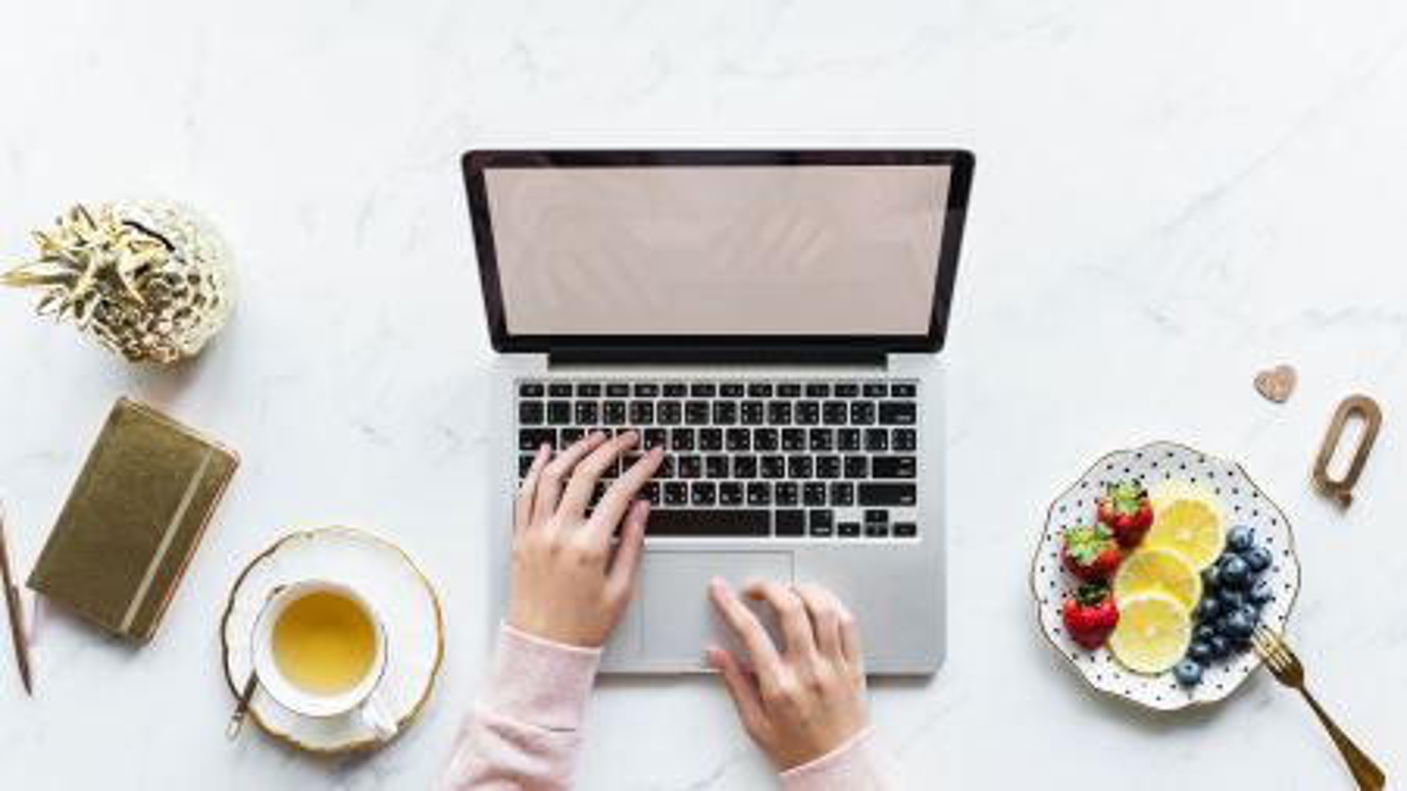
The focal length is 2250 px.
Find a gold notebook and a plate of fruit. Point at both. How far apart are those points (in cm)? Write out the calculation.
Gold notebook: at (132, 520), depth ≈ 154.5 cm
Plate of fruit: at (1164, 573), depth ≈ 152.4 cm
Offset in the image plane ≈ 70.4 cm
Depth offset = 154.5 - 152.4 = 2.1 cm
Straight-line distance = sqrt(offset in the image plane^2 + depth offset^2) = sqrt(70.4^2 + 2.1^2) = 70.4 cm
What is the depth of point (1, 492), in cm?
157.0
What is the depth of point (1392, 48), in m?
1.561
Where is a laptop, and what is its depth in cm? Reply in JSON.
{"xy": [733, 370], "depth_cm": 152.7}
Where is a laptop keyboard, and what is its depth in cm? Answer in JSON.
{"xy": [748, 451], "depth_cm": 152.3}
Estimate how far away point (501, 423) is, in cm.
153.0
